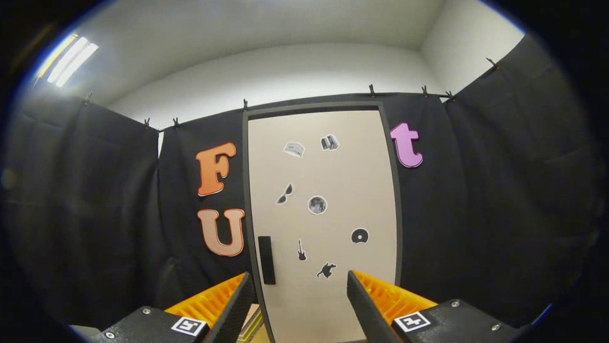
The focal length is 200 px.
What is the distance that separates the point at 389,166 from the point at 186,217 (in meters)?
1.070

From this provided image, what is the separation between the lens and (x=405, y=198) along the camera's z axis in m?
0.949

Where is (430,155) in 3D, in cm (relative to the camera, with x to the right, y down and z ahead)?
(69.4, -12.0, 97.3)

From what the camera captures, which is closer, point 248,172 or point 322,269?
point 322,269

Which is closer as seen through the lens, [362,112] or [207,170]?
[362,112]

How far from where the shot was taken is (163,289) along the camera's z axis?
0.739m

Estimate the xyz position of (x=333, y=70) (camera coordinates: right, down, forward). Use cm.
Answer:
(25.8, -103.8, 158.7)

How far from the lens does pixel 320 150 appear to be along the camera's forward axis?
0.472 meters

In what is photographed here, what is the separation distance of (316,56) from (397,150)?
53.02 inches

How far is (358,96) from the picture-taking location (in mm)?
1092

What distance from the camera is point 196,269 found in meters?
0.899

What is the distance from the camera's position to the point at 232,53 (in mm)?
1831

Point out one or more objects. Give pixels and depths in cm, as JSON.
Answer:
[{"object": "white wall", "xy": [278, 76], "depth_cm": 162.1}, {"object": "black upright bar handle", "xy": [266, 260], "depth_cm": 40.3}]

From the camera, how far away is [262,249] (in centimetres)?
40.9

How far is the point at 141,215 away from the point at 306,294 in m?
1.029

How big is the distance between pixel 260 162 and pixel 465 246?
1.196 meters

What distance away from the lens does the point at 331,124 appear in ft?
1.594
